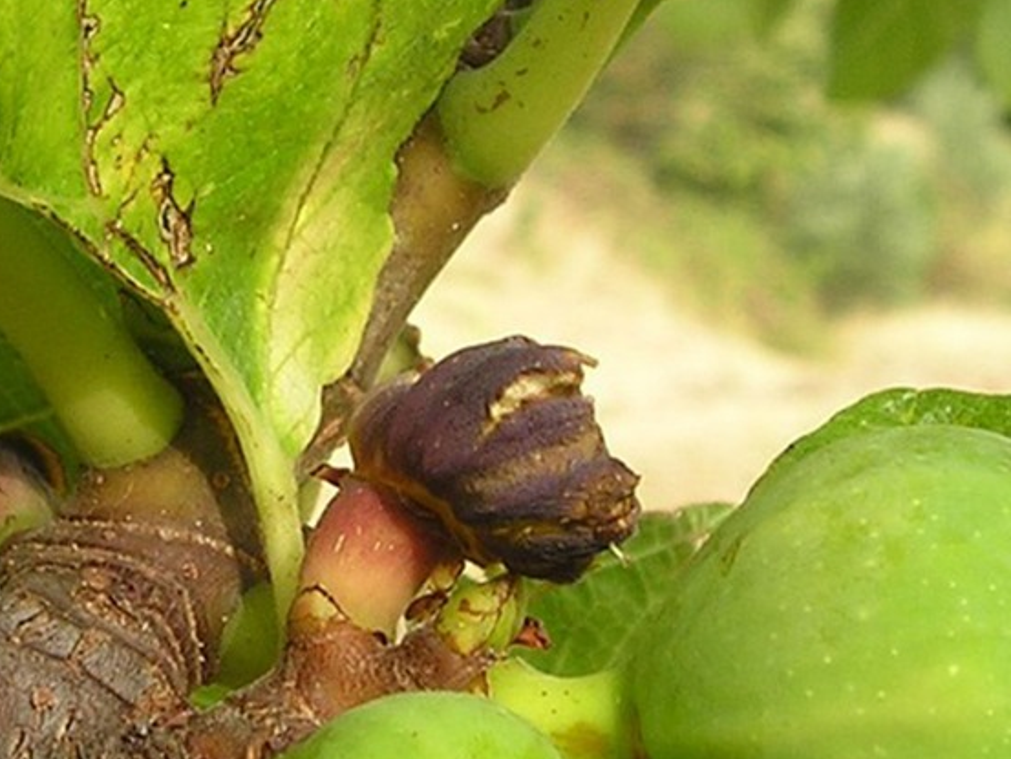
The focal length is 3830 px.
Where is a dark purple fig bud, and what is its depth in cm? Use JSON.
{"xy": [500, 458], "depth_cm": 31.2}
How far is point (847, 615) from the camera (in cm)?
30.0
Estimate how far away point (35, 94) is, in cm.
30.3
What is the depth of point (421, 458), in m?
0.315
